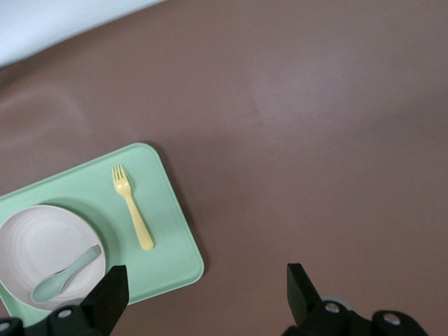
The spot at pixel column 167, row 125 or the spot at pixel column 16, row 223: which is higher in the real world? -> The spot at pixel column 16, row 223 is higher.
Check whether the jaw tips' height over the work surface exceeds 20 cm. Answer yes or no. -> yes
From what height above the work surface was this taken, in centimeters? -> It's 45.2 cm up.
